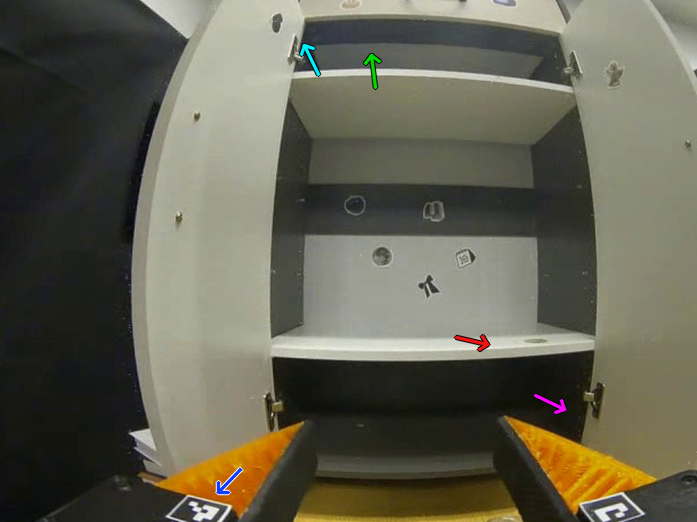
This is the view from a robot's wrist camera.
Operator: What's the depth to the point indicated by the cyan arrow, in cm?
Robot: 52.5 cm from the camera.
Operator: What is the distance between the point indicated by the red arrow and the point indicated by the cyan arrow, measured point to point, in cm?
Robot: Looks like 61.7 cm.
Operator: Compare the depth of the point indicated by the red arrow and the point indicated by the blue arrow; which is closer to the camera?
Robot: The point indicated by the blue arrow is in front.
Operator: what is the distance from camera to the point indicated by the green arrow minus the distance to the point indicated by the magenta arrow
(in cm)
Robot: Roughly 13.4 cm.
